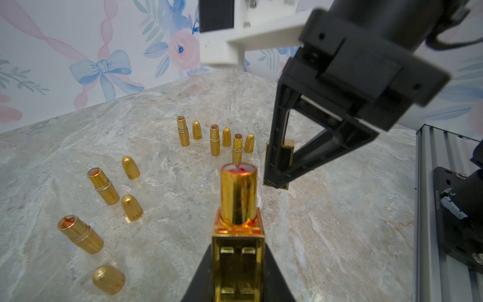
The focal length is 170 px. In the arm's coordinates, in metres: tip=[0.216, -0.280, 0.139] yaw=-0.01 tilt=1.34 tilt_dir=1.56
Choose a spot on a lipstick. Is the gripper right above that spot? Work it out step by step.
Lipstick: pixel (238, 209)
Going straight down, the gripper lands at: (238, 248)
Offset right in the picture ≈ -0.002 m
Offset up in the picture ≈ 0.001 m
Picture right, in the arm's axes = (cos(yaw), sin(yaw)) = (cos(-0.01), sin(-0.01)) = (1.000, -0.010)
Picture up, in the arm's axes = (-sin(yaw), cos(yaw)) = (0.010, 1.000)
Move = offset right × picture right + offset up × picture up = -0.002 × (1.000, -0.010) + 0.001 × (0.010, 1.000) = (-0.002, 0.001) m
Goal = tip + move = (0.216, -0.280) + (-0.002, 0.001) = (0.214, -0.279) m
Distance to move = √((-0.002)² + 0.001²) = 0.002 m
Lined up (within 0.02 m)? 0.002 < 0.02, so yes
